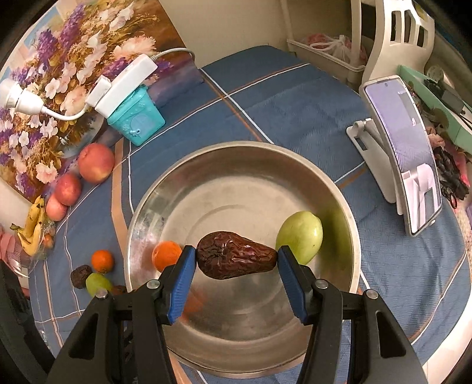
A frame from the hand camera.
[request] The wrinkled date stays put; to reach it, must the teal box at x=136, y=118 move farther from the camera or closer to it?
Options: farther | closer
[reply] closer
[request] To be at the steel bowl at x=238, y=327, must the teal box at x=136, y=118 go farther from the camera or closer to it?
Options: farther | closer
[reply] closer
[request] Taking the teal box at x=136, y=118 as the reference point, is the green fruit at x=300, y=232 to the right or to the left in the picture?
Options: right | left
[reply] right
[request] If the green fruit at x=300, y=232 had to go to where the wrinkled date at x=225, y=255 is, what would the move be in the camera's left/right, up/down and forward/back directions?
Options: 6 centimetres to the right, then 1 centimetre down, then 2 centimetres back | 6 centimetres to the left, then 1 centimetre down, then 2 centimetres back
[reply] 6 centimetres to the left, then 1 centimetre down, then 2 centimetres back
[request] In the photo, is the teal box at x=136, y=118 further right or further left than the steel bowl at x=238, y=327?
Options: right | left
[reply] left
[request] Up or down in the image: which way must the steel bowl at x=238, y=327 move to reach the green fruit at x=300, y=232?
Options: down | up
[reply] up
